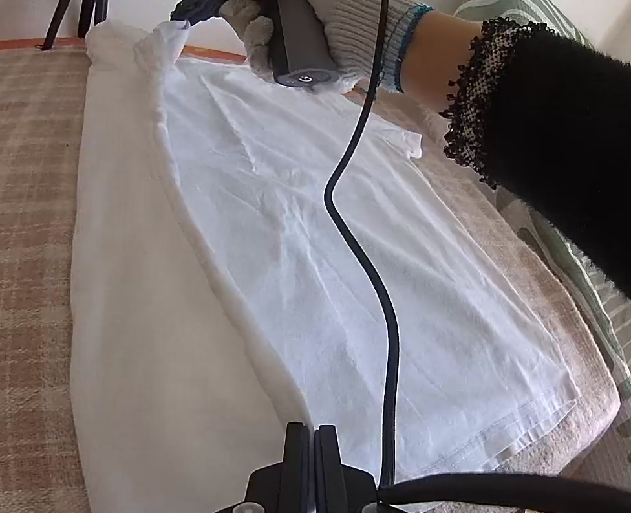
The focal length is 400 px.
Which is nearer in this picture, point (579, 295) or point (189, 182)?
point (189, 182)

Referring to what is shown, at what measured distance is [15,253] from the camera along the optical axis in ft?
0.516

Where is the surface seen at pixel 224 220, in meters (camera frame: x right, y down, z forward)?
(-0.052, -0.022, 0.224)

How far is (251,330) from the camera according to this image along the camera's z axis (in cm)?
16.6

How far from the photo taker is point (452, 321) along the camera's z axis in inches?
9.70

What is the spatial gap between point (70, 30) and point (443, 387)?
2.026 ft

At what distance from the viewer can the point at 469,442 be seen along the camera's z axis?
0.605ft

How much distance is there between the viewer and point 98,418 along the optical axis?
0.121 m

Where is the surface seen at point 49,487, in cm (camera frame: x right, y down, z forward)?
(-9.2, 7.5, 9.7)

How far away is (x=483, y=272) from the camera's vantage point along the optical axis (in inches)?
12.68

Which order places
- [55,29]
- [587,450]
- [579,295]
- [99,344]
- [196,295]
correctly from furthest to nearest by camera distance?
[579,295] > [55,29] > [587,450] > [196,295] > [99,344]

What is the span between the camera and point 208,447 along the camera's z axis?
0.413 ft

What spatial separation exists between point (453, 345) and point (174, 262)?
6.62 inches

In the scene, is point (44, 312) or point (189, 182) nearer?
point (44, 312)

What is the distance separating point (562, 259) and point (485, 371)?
0.325 meters

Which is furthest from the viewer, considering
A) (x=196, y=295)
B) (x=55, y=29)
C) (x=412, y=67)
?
(x=55, y=29)

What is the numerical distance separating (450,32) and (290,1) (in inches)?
4.35

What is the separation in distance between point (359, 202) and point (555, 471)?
24.5cm

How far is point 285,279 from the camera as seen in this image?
0.207m

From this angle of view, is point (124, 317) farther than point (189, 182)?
No

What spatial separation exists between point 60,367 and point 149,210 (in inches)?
3.86

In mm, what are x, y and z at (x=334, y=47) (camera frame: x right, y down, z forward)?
(12, -130, 221)

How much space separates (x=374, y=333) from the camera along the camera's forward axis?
0.209m
